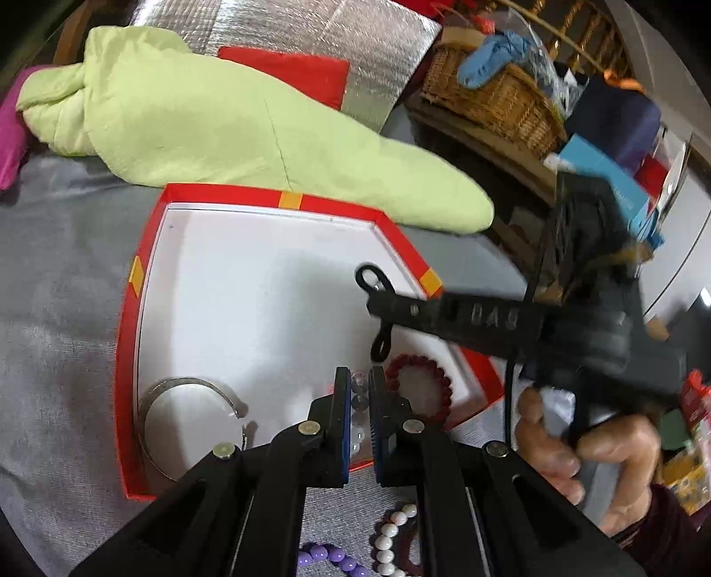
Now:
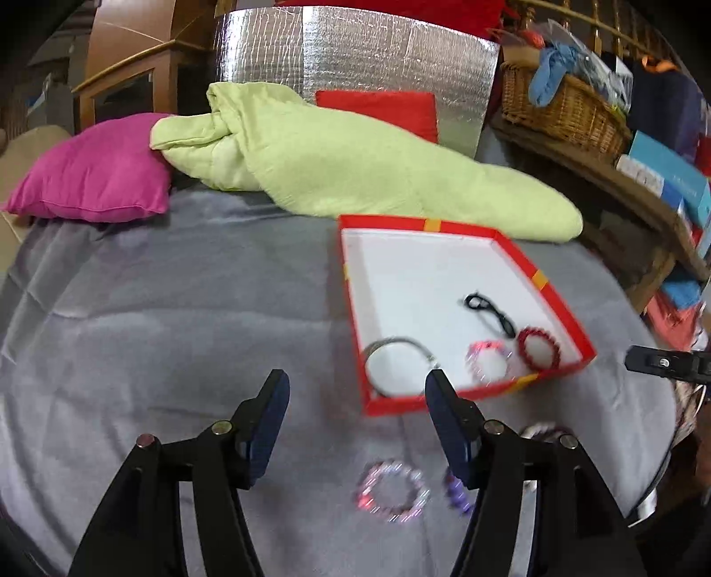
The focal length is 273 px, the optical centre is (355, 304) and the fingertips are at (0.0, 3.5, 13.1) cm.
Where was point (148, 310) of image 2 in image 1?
out of view
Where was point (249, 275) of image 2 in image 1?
[54, 267]
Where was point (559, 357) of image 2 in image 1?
[450, 396]
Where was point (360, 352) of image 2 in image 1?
[135, 397]
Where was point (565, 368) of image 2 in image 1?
[458, 409]
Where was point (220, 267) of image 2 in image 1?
[32, 255]
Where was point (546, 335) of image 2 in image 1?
[433, 364]
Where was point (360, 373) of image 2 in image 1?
[126, 434]
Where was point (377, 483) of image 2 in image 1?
out of view
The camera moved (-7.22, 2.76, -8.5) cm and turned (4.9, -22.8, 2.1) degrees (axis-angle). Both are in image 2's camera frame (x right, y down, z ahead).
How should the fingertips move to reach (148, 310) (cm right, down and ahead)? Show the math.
Same point in image 1: out of view, so can't triangulate
Depth by eye ~ 23.7 cm
Right of the camera ~ -22.7 cm
Down from the camera ~ 0.7 cm
From the fingertips = (right, down, depth) - fingertips = (-22.7, 0.7, 23.7) - (0.0, 3.5, 13.1) = (-22.7, -2.8, 10.6) cm
Between the fingers? no
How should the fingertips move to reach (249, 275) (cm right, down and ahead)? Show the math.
Same point in image 1: (54, 267)
Lens distortion: too large to triangulate
Depth by eye ~ 29.9 cm
Right of the camera ~ -12.3 cm
Down from the camera ~ -3.4 cm
From the fingertips = (right, down, depth) - fingertips = (-12.3, -3.4, 29.9) - (0.0, 3.5, 13.1) = (-12.3, -6.9, 16.8) cm
Between the fingers? no
